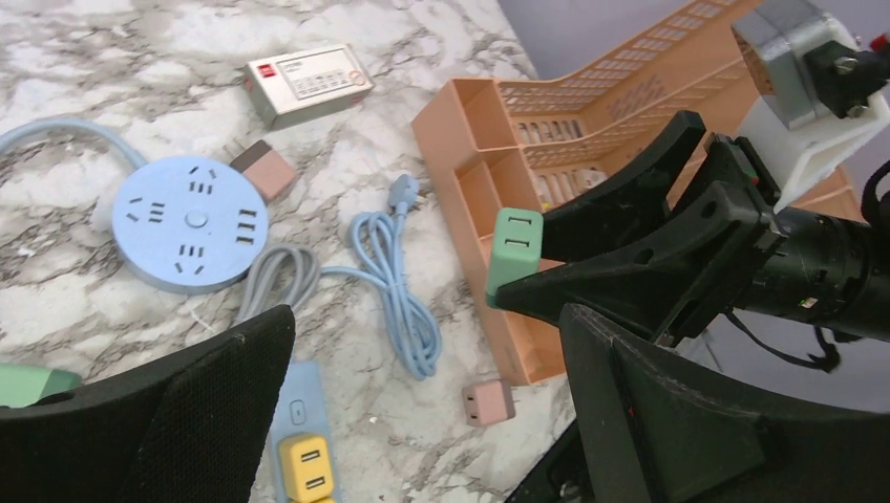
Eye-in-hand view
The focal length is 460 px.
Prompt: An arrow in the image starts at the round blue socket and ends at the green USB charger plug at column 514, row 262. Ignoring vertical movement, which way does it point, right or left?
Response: right

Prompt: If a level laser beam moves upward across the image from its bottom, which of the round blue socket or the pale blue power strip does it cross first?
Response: the pale blue power strip

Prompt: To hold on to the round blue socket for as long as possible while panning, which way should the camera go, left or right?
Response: left

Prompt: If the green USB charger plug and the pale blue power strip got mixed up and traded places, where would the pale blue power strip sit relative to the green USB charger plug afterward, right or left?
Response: right

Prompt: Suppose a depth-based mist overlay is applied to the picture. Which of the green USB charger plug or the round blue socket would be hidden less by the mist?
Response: the green USB charger plug

